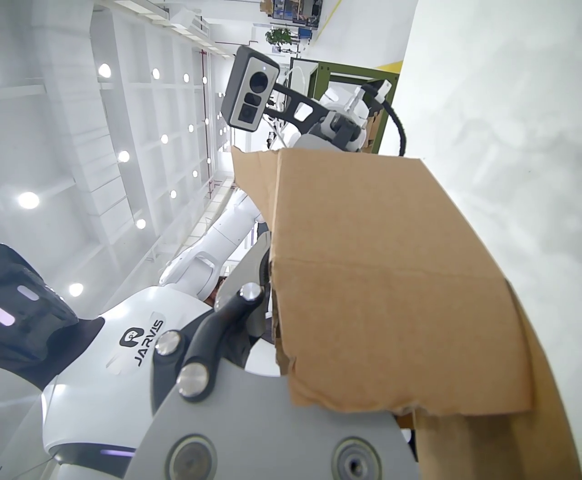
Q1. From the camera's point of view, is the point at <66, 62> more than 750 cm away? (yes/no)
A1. No.

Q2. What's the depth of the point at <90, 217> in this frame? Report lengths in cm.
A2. 419.2 cm.

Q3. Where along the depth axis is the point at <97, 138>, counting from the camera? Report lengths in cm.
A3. Around 404.7 cm.

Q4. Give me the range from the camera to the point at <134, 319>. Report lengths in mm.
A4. About 343 mm.

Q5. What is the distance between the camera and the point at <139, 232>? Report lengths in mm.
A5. 5329 mm, roughly.

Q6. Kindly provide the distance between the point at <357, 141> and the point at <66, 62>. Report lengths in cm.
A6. About 561.4 cm, straight-line.

